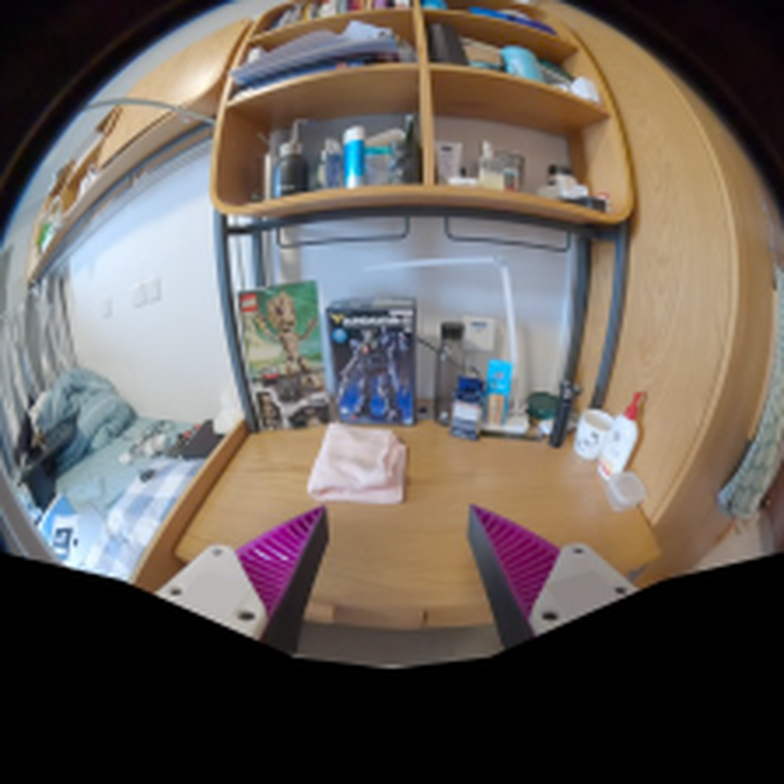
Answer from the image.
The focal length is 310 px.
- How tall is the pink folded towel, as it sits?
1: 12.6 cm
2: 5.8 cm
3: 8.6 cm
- 2
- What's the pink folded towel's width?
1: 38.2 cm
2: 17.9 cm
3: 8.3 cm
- 2
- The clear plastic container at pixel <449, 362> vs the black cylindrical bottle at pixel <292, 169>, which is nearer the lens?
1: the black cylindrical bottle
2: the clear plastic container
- 1
